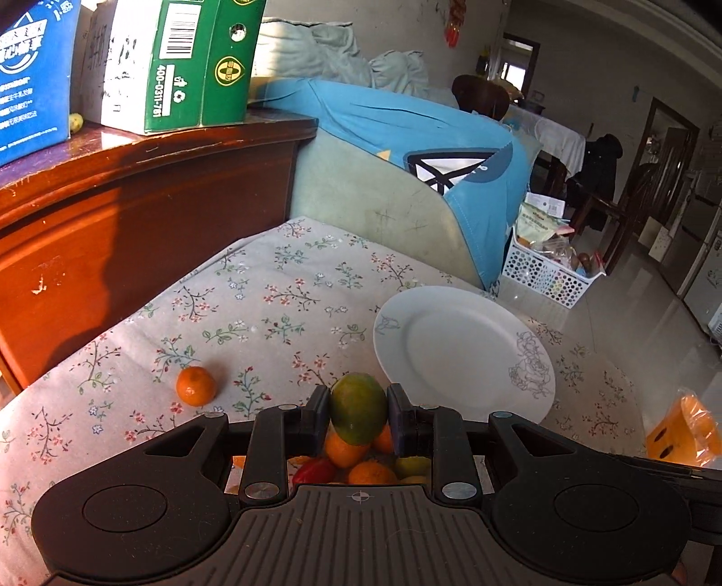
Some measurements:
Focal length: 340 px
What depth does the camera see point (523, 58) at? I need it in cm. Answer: 312 centimetres
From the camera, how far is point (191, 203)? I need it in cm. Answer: 32 centimetres
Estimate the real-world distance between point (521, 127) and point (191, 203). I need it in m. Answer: 2.32 metres
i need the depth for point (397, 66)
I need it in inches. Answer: 36 inches
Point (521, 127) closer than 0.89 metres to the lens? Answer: no
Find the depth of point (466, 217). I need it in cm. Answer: 40 centimetres
